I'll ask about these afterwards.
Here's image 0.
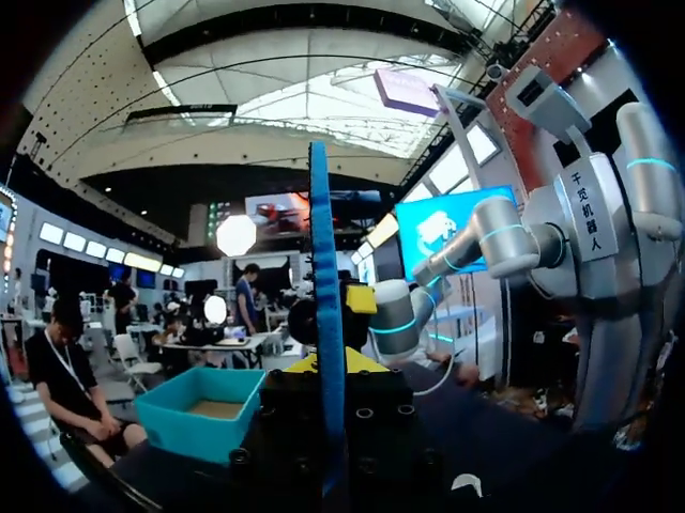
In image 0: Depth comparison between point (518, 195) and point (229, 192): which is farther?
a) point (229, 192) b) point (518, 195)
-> a) point (229, 192)
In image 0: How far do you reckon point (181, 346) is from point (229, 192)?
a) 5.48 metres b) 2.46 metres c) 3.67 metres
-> a) 5.48 metres
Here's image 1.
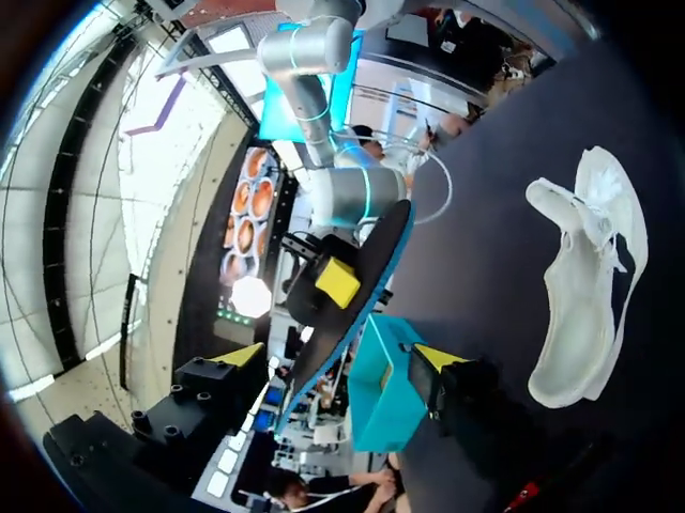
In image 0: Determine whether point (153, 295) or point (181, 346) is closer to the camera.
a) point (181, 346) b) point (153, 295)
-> a) point (181, 346)
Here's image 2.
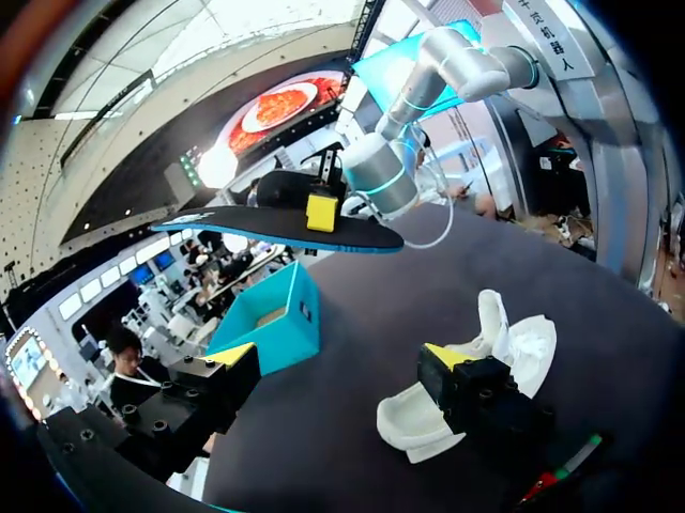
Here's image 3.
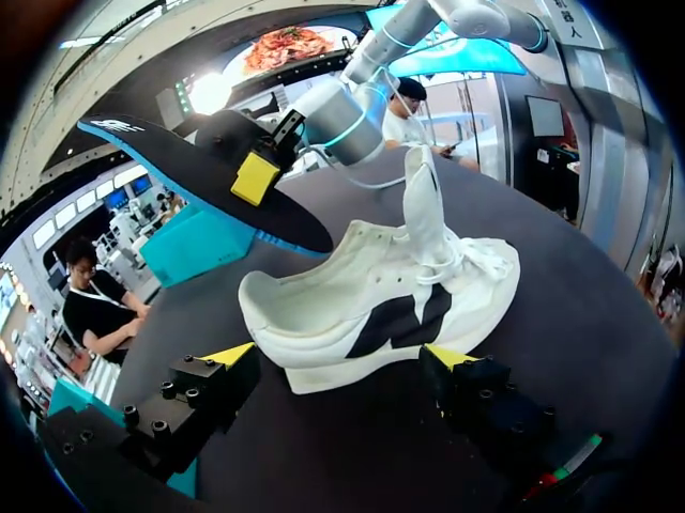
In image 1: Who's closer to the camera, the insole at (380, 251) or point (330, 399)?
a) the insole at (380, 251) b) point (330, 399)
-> a) the insole at (380, 251)
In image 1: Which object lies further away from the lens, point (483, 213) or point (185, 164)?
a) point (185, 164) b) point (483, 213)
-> a) point (185, 164)
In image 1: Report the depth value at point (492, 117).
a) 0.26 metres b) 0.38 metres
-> b) 0.38 metres
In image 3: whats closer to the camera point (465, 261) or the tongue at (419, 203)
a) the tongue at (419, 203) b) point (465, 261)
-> a) the tongue at (419, 203)
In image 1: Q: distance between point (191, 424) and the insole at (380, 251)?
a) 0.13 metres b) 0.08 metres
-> a) 0.13 metres
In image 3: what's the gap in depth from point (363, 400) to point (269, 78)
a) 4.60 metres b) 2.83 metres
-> a) 4.60 metres
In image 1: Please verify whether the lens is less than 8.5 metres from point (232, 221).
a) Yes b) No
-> a) Yes
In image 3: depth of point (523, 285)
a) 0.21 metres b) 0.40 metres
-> a) 0.21 metres
